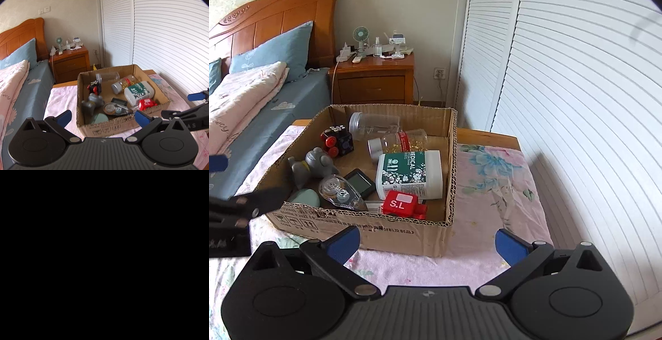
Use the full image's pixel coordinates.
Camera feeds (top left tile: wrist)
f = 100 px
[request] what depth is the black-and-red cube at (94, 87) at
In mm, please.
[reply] ~319mm
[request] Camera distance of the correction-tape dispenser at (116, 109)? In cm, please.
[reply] ~27.5cm
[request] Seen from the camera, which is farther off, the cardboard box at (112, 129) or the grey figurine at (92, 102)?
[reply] the grey figurine
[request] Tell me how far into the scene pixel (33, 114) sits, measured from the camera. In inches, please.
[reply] ~16.8in
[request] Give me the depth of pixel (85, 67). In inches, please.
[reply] ~46.3in
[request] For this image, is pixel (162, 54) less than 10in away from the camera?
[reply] no
